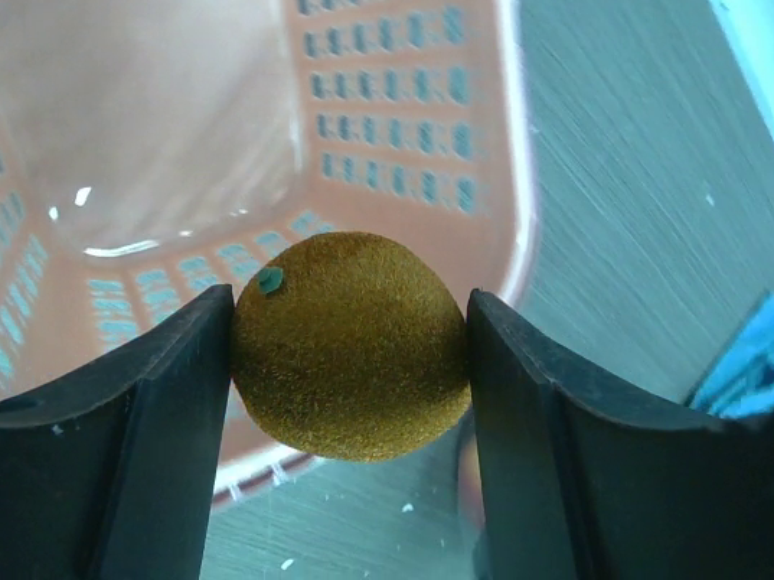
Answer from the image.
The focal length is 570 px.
I'd like to know the width of the brown fuzzy kiwi @ (352, 346). No need to be exact.
Around 4 centimetres, I'd say.

How far away does the pink basket @ (369, 61) sit from the point where this was shot? No need to be exact.
27 centimetres, roughly.

Taking depth into account, what's the distance between the pink basket @ (369, 61) and the brown fuzzy kiwi @ (352, 346)? No need to be exact.
Straight line: 18 centimetres.

